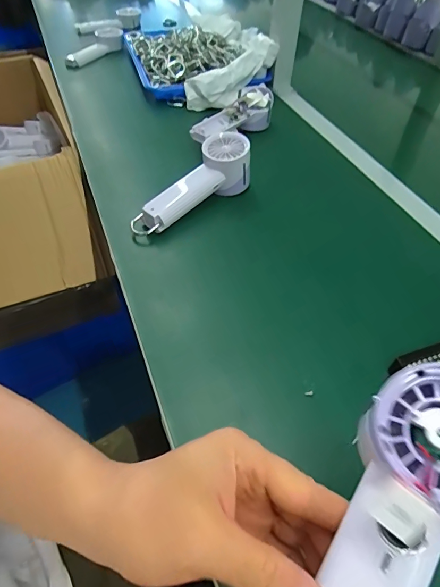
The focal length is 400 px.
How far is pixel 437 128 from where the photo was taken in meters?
1.03

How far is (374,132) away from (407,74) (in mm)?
172

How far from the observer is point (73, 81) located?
2.761 feet

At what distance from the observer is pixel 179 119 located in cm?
74.2

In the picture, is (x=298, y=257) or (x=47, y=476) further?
(x=298, y=257)

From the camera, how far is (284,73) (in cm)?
78.3

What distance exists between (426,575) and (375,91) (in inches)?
49.47

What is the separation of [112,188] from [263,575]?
2.060ft

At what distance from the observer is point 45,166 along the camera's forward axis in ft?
2.07

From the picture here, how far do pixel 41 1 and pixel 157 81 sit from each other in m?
0.83

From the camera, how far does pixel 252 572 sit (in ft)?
0.58

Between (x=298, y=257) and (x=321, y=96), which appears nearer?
(x=298, y=257)

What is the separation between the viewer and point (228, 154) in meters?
0.52

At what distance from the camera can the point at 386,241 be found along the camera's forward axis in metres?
0.53

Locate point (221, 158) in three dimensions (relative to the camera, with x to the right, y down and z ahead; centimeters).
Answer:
(0.2, -17.6, 51.9)

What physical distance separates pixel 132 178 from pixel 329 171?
0.34 metres

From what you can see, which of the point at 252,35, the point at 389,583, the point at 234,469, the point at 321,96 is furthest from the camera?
the point at 321,96

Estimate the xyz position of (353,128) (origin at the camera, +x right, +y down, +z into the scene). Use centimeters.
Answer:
(41.2, -50.9, 123.2)

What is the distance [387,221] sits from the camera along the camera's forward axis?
0.53 metres

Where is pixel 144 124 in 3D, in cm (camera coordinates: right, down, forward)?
(-14.2, -31.7, 75.0)

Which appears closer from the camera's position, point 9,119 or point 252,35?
point 252,35

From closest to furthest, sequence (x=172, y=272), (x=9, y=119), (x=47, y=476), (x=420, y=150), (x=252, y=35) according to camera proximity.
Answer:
1. (x=47, y=476)
2. (x=172, y=272)
3. (x=252, y=35)
4. (x=9, y=119)
5. (x=420, y=150)

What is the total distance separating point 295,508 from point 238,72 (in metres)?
0.75
